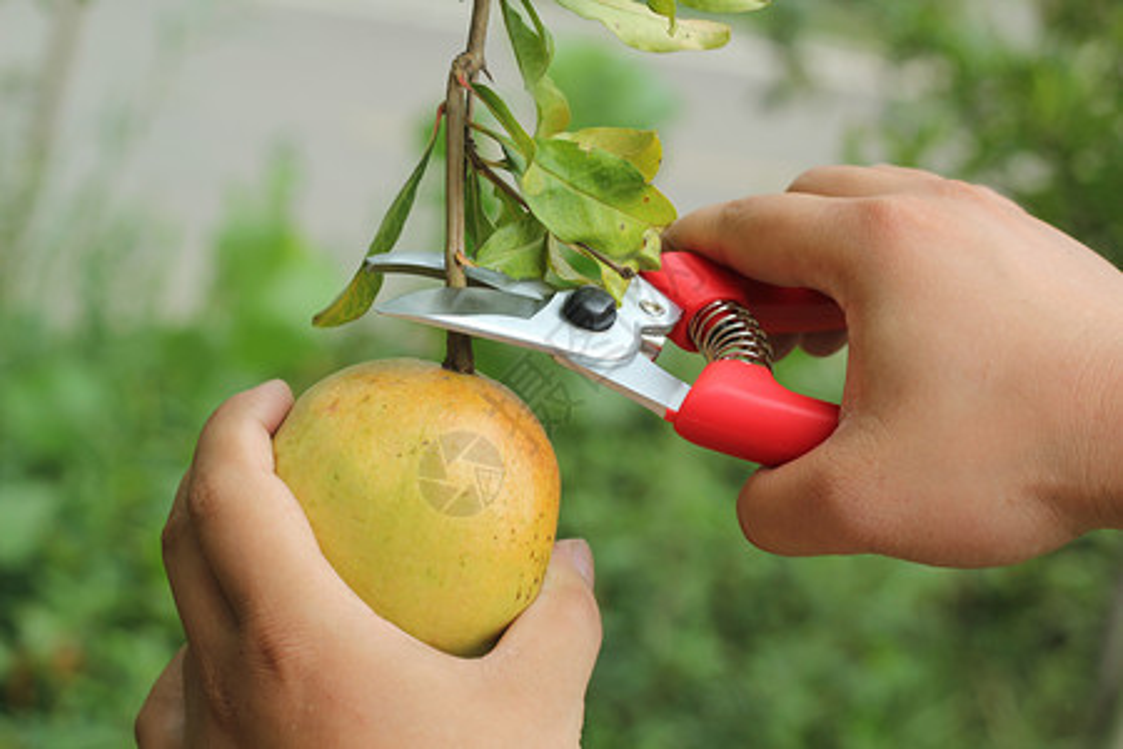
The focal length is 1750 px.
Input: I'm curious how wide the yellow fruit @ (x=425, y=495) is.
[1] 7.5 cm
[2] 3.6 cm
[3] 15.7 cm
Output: 1
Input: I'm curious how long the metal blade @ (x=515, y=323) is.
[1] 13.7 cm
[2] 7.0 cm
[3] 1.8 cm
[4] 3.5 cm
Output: 2
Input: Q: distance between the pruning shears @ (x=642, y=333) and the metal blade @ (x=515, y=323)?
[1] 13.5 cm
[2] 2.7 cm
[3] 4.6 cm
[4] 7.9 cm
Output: 3
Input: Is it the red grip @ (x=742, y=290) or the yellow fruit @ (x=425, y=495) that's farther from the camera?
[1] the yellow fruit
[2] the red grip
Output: 2
